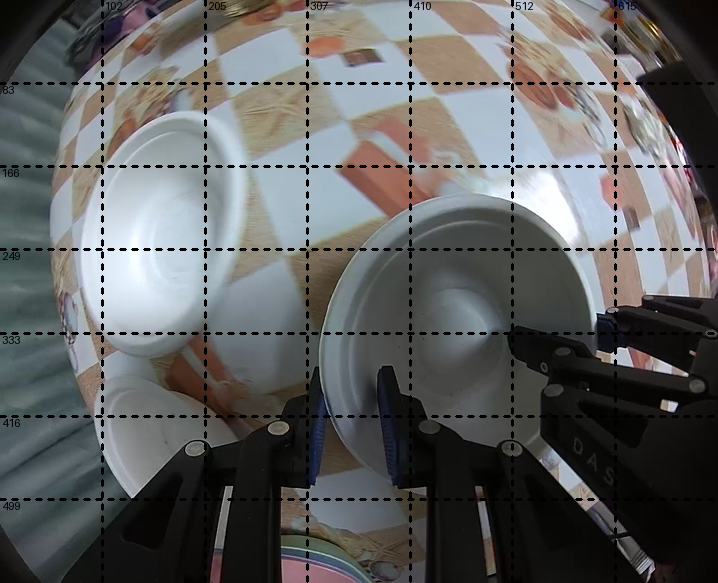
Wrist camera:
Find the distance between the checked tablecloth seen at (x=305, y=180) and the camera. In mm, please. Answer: Approx. 135 mm.
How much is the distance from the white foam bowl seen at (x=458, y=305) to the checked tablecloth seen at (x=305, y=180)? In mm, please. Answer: Approx. 102 mm.
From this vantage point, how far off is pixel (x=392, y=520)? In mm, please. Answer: Approx. 145 mm.
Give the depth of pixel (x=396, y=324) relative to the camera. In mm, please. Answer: Approx. 128 mm.
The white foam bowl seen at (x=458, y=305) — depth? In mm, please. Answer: Approx. 130 mm.
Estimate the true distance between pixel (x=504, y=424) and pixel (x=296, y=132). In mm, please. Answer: Approx. 193 mm.
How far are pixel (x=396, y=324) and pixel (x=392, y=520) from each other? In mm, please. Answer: Approx. 139 mm.
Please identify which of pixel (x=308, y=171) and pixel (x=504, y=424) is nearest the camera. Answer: Pixel (x=504, y=424).
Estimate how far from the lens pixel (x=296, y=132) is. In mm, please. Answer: Approx. 133 mm.
